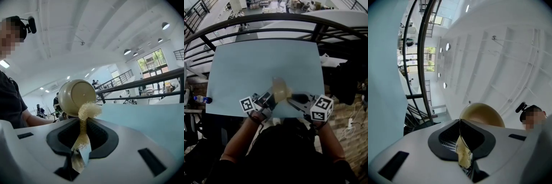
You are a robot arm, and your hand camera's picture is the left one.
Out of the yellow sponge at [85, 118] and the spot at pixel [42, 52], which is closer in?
The yellow sponge at [85, 118]
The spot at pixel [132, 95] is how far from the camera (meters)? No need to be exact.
5.6 m
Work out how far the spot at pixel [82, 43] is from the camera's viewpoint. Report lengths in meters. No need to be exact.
1.7 m
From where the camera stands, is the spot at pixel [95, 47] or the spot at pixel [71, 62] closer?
The spot at pixel [71, 62]
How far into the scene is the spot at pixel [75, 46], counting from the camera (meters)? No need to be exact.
2.5 m
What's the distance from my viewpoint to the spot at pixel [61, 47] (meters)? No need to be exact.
2.0 m
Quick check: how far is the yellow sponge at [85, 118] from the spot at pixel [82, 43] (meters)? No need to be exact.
2.6 m
